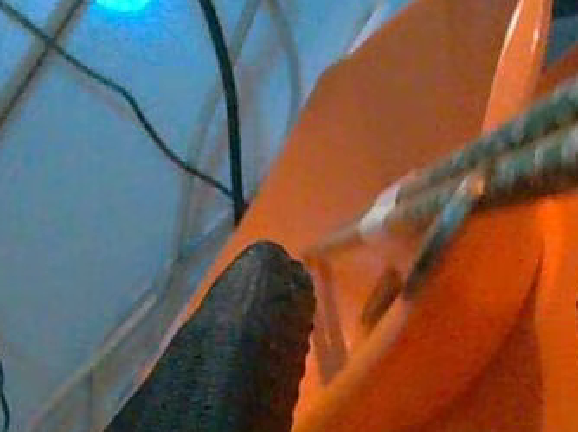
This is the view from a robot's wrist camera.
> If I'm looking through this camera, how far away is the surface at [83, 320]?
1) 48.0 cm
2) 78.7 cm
1
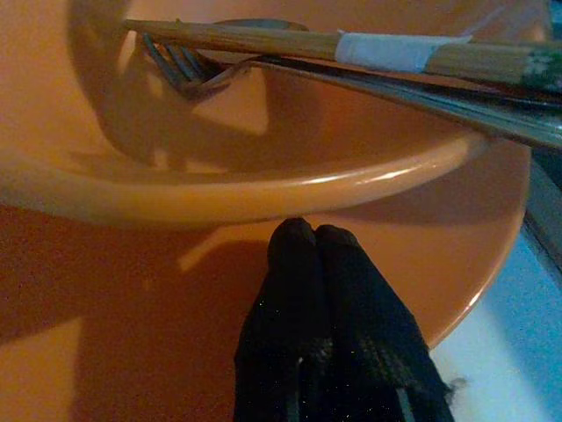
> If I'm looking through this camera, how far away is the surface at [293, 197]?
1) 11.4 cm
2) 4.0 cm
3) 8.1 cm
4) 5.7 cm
4
